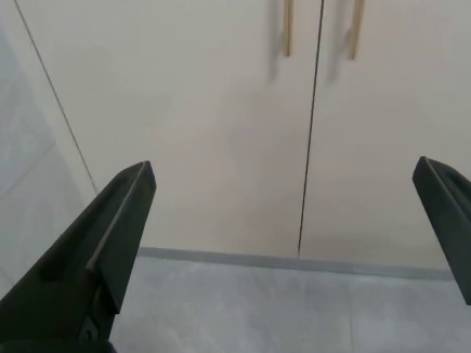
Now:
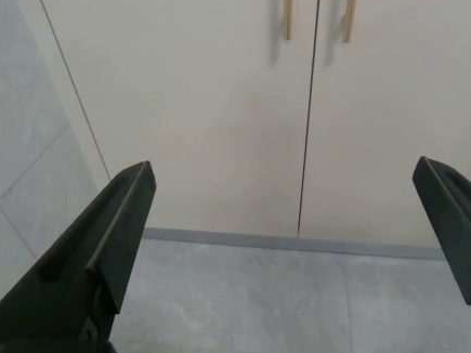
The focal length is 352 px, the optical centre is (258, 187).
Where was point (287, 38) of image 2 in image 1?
[288, 53]
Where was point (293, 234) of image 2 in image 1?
[294, 254]
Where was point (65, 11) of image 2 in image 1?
[45, 23]
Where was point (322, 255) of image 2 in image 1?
[323, 274]
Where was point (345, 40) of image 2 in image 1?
[351, 57]
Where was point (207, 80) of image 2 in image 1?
[201, 97]
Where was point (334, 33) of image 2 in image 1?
[338, 47]
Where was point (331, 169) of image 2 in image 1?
[335, 189]
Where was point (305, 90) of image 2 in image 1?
[307, 108]
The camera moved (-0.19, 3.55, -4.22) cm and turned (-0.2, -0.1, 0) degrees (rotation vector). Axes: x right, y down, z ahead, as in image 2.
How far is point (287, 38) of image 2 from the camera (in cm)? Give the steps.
Same point in image 1: (288, 53)
Lens distortion: small
Corrected for the turn = (288, 53) rotated by (0.2, 0.1, 0) degrees = (289, 52)
Disparity in y = 52 - 38 = 14 px
Pixels from centre = 52 - 187 = -135 px
Depth = (focal length * move down - pixels from centre * move ahead) / disparity = (352 * 3.55 - (-135) * (-4.22)) / 14 = (1249.6 - 569.7) / 14 = 679.9 / 14 = 48.6 cm
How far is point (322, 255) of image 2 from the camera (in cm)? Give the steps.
Same point in image 1: (323, 274)
Lens distortion: small
Corrected for the turn = (323, 274) rotated by (0.2, 0.1, 0) degrees = (324, 273)
Disparity in y = 273 - 255 = 18 px
Pixels from centre = 273 - 187 = 86 px
Depth = (focal length * move down - pixels from centre * move ahead) / disparity = (352 * 3.55 - 86 * (-4.22)) / 18 = (1249.6 - (-362.92)) / 18 = 1612.52 / 18 = 89.6 cm
